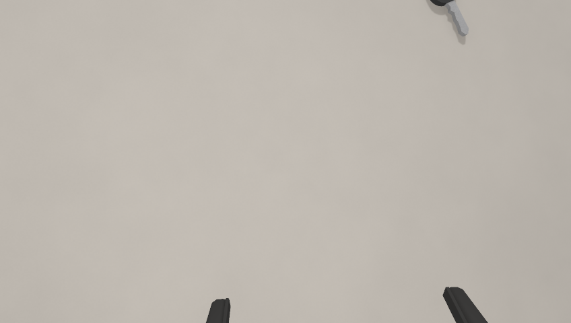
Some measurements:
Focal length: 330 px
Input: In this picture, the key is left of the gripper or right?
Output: Easy: right.
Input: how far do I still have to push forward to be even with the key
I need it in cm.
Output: Around 15.7 cm to go.
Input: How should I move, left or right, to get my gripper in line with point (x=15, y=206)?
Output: Left, as far as I can tell.
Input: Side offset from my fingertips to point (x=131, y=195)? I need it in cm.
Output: Around 9.4 cm left.
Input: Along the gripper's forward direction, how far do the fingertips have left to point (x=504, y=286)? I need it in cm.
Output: That'd be 5.0 cm.
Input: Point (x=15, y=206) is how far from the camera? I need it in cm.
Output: 15.7 cm from the camera.
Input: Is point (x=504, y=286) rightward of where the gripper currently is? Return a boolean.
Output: true
